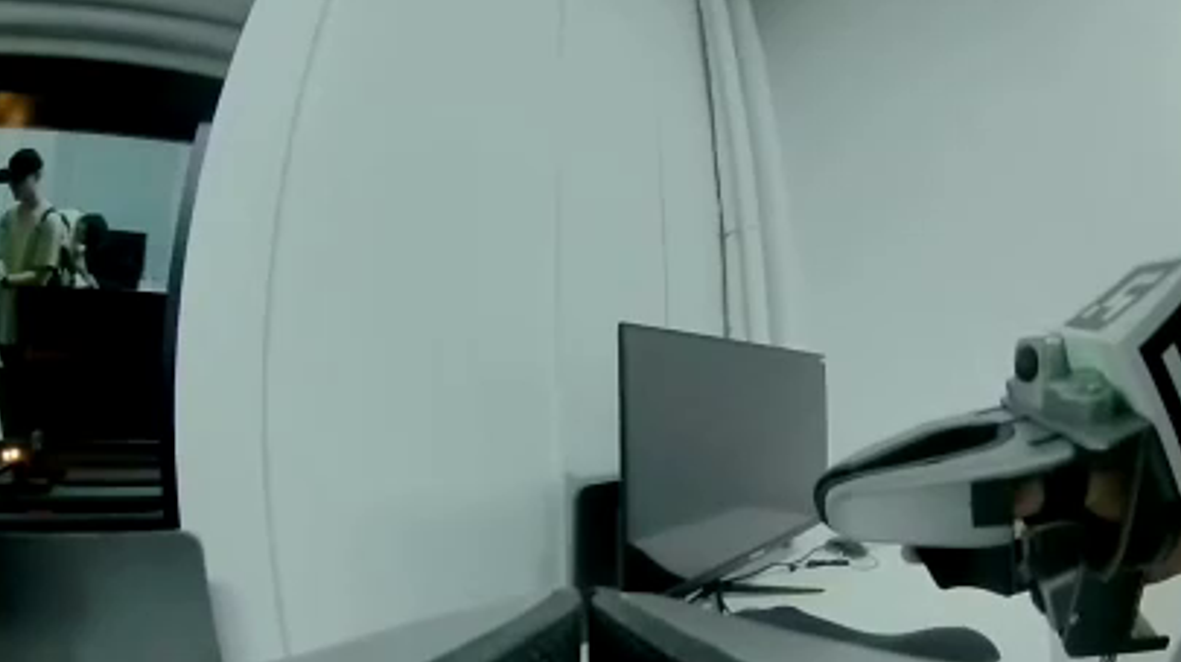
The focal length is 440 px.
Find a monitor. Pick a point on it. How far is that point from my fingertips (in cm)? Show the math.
Where the fingertips would meet: at (610, 580), depth: about 11.0 cm
Monitor: at (724, 424), depth: about 64.1 cm
Forward = object depth - fingertip depth = 64.1 - 11.0 = 53.1 cm
Right of the fingertips: about 20.9 cm
Down from the fingertips: about 1.5 cm
Total distance = sqrt(forward^2 + right^2 + down^2) = sqrt(53.1^2 + 20.9^2 + 1.5^2) = 57.1 cm
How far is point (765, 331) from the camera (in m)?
1.043
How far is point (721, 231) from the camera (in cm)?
109.7
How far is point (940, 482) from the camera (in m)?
0.134
